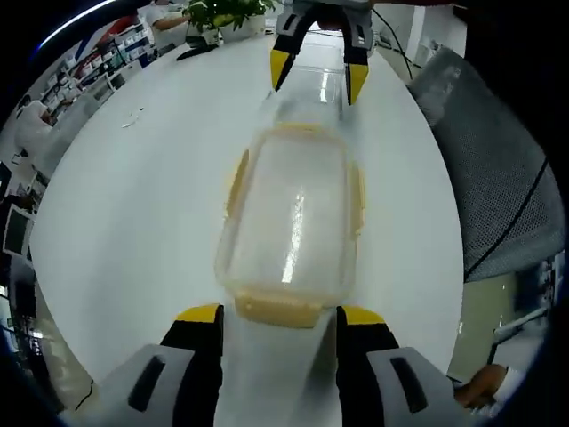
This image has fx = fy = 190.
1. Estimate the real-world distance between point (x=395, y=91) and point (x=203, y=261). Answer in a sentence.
Point (x=395, y=91) and point (x=203, y=261) sit about 17.2 in from each other.
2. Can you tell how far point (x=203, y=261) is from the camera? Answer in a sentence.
Relative to the camera, point (x=203, y=261) sits at a depth of 5.9 in.
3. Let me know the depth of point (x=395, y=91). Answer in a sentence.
Looking through the camera, point (x=395, y=91) is about 10.3 in away.
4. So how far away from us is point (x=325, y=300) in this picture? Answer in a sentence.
The depth at point (x=325, y=300) is 5.3 in.
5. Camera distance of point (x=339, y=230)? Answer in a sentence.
The z-distance from the camera to point (x=339, y=230) is 6.1 in.
